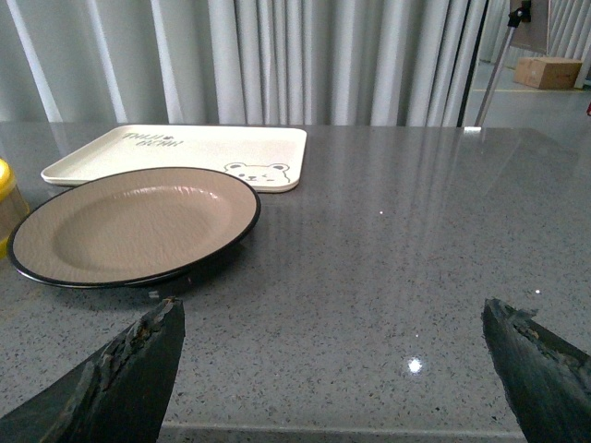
Say the depth of the spot at pixel (178,46). [m] Digits only.
Answer: 0.730
I need to know which is nearer the camera, the spot at pixel (52,245) or the spot at pixel (494,195).
Answer: spot at pixel (52,245)
Measure how much further back the spot at pixel (155,201) is relative to the spot at pixel (503,270). [m] Digits only.
Answer: 0.067
What is the Euclidean distance between the spot at pixel (494,195) and the spot at pixel (288,201) (m)? Digits only.
Answer: 0.283
Please report the distance between the lens and the spot at pixel (404,52). [m] Digits only.
Answer: 0.737
Determine whether the spot at pixel (288,201) is positioned at a distance of less than 0.2 meters from the camera. (yes/no)
Answer: No.
